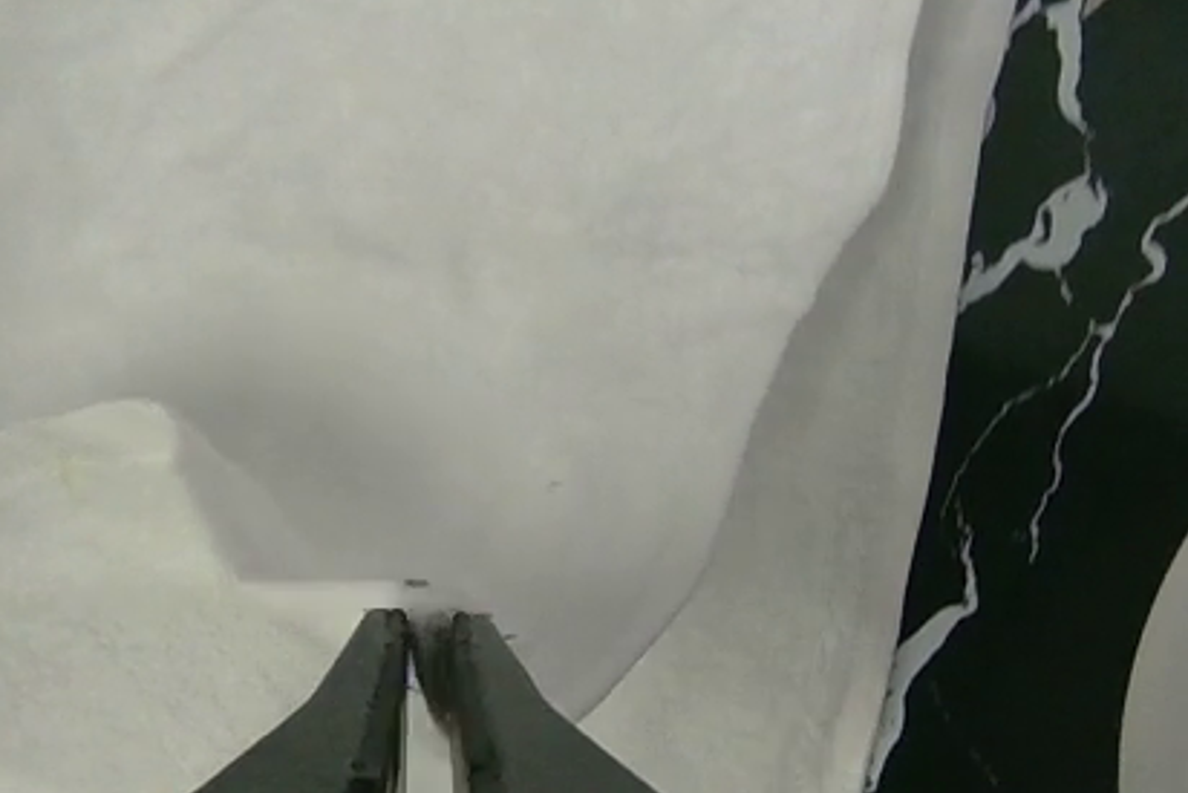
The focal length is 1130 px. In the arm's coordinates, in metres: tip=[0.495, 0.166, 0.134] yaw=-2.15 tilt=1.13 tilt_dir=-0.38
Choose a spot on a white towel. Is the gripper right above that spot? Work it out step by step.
White towel: pixel (341, 191)
Going straight down, the gripper lands at: (632, 682)
Gap right in the image ≈ -0.072 m
Gap up in the image ≈ 0.130 m
Image right, in the arm's axes = (cos(yaw), sin(yaw)) = (cos(-2.15), sin(-2.15)) = (-0.547, -0.837)
Image up, in the arm's axes = (-sin(yaw), cos(yaw)) = (0.837, -0.547)
Move = gap right × image right + gap up × image up = -0.072 × (-0.547, -0.837) + 0.130 × (0.837, -0.547) = (0.148, -0.011) m
Goal = tip + move = (0.495, 0.166) + (0.148, -0.011) = (0.643, 0.155) m
Length of the move = √(0.148² + (-0.011)²) = 0.148 m
Lined up (within 0.02 m)? 0.148 ≥ 0.02, so no
